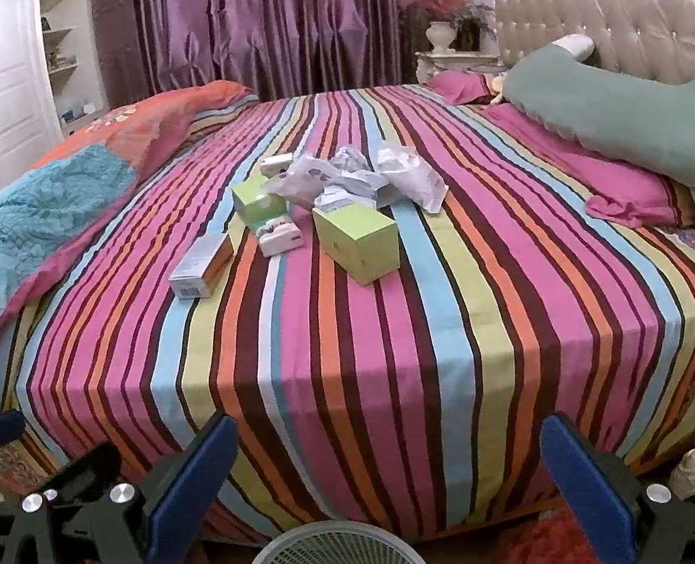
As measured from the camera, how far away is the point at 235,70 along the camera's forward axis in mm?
2603

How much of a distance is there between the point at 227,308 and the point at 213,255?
0.238 ft

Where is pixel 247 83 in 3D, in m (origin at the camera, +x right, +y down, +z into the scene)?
(-0.858, -1.639, 2.671)

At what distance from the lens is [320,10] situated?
2.362 meters

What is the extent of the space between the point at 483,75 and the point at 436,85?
333mm

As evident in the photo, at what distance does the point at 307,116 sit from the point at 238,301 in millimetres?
936

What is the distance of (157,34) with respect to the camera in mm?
2327

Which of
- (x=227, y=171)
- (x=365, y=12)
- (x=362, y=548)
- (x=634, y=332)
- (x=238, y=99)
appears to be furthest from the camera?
(x=365, y=12)

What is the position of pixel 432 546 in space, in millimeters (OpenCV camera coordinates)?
(144, 490, 545)

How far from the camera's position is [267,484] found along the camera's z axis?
1.186ft

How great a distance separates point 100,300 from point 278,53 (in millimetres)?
2812

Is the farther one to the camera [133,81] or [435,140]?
[133,81]

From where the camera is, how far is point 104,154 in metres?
0.721

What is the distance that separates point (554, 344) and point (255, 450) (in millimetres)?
304

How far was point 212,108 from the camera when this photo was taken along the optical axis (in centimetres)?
120.6

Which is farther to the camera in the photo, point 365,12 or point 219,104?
point 365,12

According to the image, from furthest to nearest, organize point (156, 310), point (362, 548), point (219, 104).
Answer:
point (219, 104), point (362, 548), point (156, 310)

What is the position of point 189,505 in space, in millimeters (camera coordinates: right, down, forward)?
(-42, 55, 75)

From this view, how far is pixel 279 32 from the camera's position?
2441 millimetres

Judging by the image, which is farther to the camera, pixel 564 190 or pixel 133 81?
pixel 133 81

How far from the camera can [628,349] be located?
28.1cm

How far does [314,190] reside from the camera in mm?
460

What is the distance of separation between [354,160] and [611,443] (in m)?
0.546
